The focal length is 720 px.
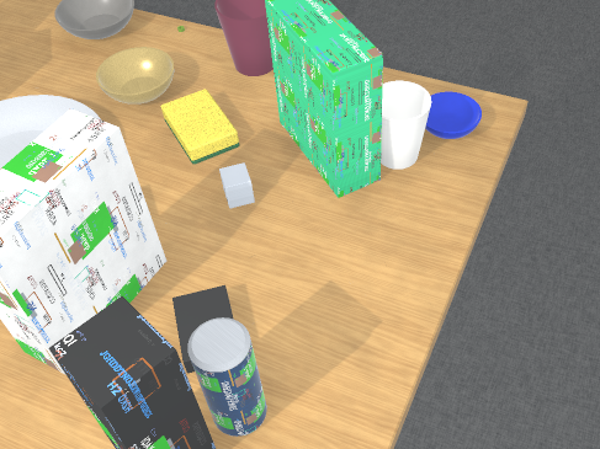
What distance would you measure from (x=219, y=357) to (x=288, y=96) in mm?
411

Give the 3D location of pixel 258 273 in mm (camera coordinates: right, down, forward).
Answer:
(-47, 56, 817)

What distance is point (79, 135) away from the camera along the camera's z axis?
679 mm

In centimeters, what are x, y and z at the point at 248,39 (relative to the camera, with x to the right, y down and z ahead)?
(-7.0, -25.1, 99.4)

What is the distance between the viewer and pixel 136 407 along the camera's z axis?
536mm

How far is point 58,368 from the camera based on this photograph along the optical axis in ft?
2.444

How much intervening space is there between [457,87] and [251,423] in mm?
568

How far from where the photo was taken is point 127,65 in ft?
3.471

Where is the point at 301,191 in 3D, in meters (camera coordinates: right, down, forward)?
(0.002, -0.041, 0.896)

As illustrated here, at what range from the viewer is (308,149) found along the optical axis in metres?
0.914

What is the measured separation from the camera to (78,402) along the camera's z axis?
2.387ft

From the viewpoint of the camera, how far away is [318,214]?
869 mm

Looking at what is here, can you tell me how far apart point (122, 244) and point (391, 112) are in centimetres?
37.3

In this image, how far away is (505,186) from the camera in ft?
5.888

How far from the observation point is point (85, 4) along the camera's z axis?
1169 millimetres

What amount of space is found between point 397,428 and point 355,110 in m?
0.342
